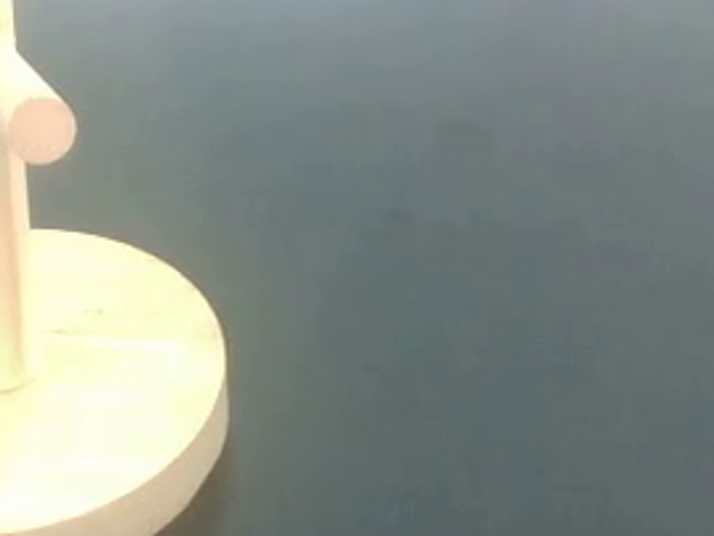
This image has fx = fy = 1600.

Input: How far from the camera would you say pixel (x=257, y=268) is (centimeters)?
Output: 47.4 centimeters
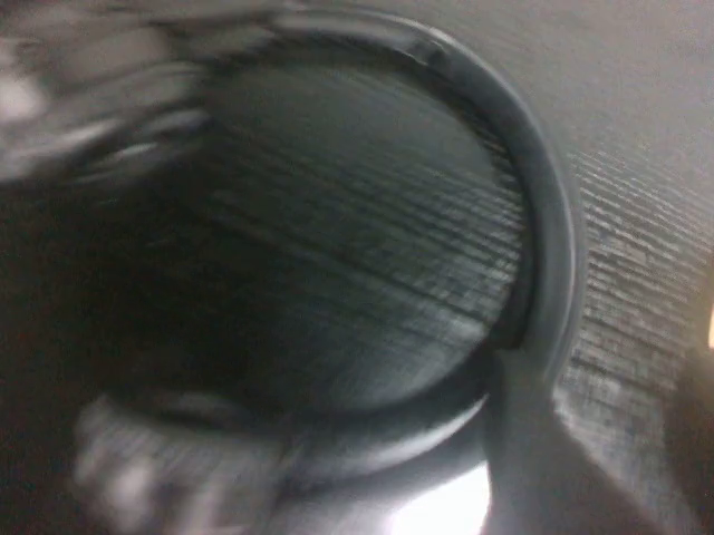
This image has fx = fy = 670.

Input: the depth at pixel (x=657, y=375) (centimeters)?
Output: 29.5 centimeters
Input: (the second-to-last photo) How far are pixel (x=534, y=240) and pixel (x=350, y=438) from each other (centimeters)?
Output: 10.3 centimeters
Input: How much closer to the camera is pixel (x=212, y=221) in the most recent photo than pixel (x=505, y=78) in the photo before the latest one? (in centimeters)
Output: 31.8 centimeters
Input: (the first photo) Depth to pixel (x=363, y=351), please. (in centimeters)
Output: 44.4 centimeters
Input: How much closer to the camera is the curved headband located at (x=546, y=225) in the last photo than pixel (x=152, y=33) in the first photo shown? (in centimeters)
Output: 31.3 centimeters
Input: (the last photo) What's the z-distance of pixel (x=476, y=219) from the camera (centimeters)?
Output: 26.9 centimeters
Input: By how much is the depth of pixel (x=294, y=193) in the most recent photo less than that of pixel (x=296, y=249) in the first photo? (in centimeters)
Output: 22.8 centimeters
